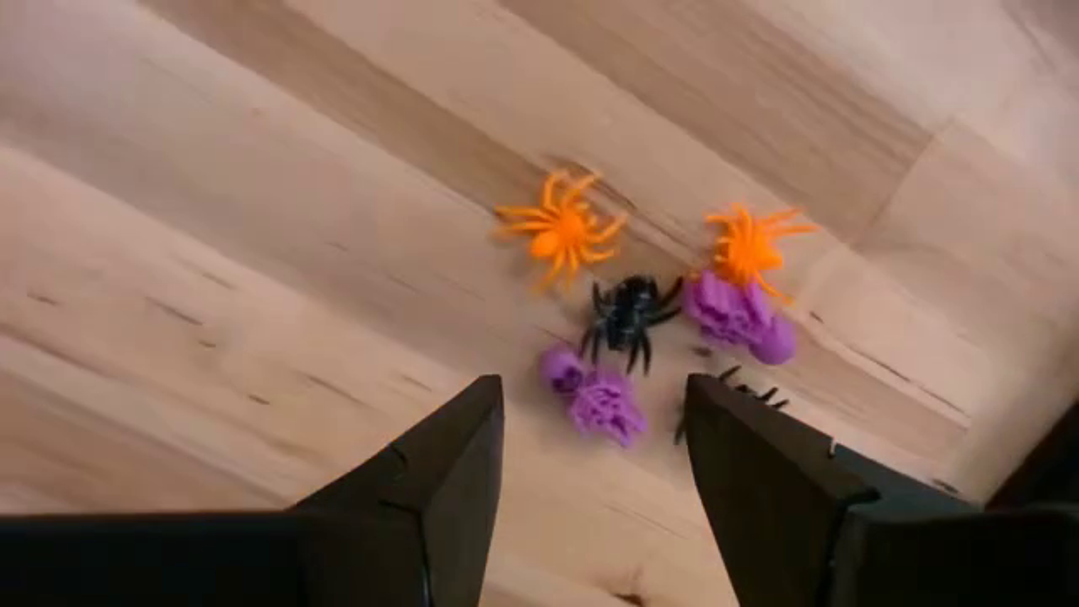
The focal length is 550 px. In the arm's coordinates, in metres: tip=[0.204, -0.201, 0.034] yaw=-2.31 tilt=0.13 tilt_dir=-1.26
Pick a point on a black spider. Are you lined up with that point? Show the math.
Black spider: pixel (629, 317)
Spot straight below the gripper: (578, 332)
Gap right in the picture: about 0.013 m
Gap up in the picture: about 0.006 m
Picture right, in the arm's axes = (cos(yaw), sin(yaw)) = (cos(-2.31), sin(-2.31)) = (-0.674, -0.739)
Picture up, in the arm's axes = (-sin(yaw), cos(yaw)) = (0.739, -0.674)
Move = gap right * picture right + gap up * picture up = 0.013 * (-0.674, -0.739) + 0.006 * (0.739, -0.674) = (-0.004, -0.014) m
Target = tip + move = (0.204, -0.201) + (-0.004, -0.014) = (0.200, -0.215) m
Distance to move = sqrt((-0.004)^2 + (-0.014)^2) = 0.015 m
Lined up (within 0.02 m)? 0.015 < 0.02, so yes
